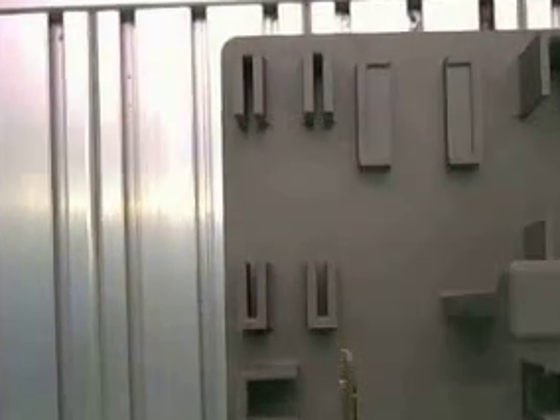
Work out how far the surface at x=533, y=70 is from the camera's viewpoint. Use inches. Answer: I'd say 15.9 inches.
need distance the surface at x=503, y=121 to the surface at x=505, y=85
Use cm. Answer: roughly 1.9 centimetres
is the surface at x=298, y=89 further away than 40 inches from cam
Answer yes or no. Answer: no
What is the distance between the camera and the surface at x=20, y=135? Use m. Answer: It's roughly 0.446 metres from the lens.
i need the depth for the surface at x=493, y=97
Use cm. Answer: 42.9 centimetres from the camera.
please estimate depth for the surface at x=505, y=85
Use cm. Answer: It's 43.0 centimetres away.
